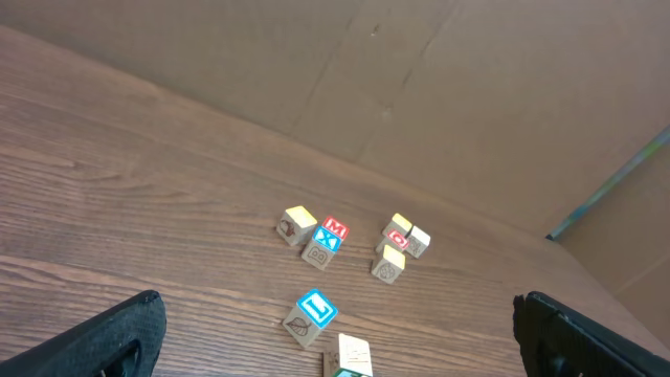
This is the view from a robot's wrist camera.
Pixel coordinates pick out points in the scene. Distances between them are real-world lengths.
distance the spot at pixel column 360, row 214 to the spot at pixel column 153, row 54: 40.1 centimetres.
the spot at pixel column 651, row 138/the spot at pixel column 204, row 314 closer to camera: The spot at pixel column 204, row 314.
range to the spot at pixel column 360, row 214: 52.8 centimetres.
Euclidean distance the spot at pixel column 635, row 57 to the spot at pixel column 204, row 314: 89.2 centimetres.
